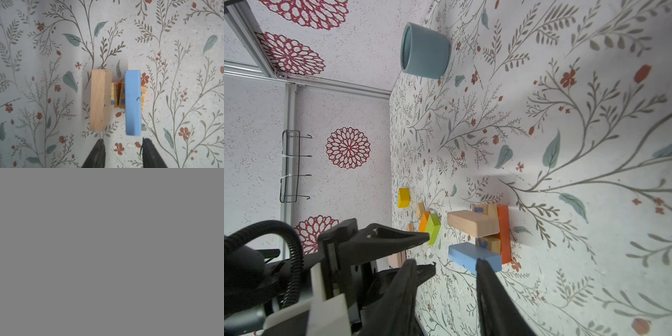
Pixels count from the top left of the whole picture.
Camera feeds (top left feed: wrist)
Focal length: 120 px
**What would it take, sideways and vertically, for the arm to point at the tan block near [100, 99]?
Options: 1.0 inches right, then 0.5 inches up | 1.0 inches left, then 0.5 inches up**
1.0 inches left, then 0.5 inches up

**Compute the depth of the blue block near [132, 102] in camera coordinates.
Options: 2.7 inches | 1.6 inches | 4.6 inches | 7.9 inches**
4.6 inches

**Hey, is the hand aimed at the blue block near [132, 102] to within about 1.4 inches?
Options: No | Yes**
Yes

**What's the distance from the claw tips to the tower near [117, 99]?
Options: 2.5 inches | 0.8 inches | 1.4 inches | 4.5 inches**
2.5 inches

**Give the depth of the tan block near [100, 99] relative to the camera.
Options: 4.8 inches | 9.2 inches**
4.8 inches

